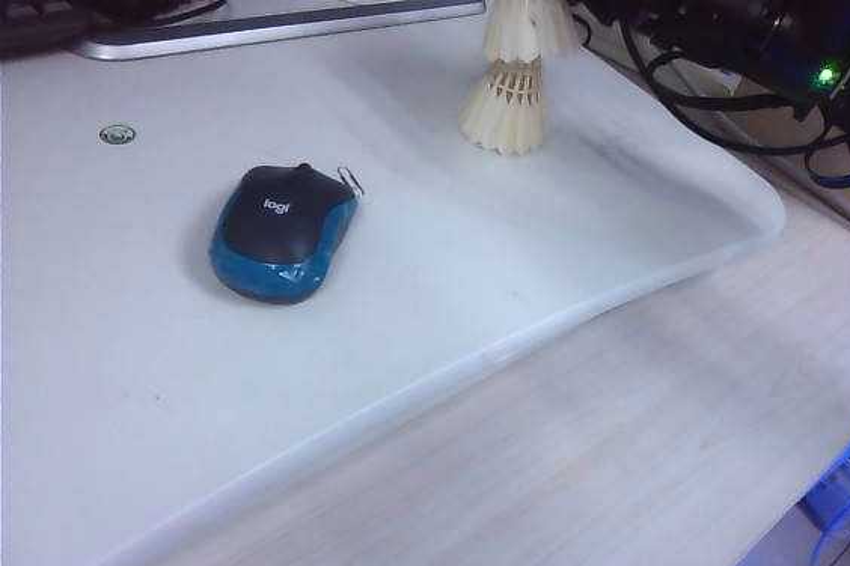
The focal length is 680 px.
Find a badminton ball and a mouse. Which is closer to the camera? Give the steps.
Badminton ball: at (501, 116), depth ≈ 44.3 cm
Mouse: at (282, 222), depth ≈ 31.9 cm
Depths: 31.9 < 44.3
Closer: mouse
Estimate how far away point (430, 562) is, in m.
0.330
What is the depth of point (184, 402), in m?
0.290
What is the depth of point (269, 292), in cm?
32.2
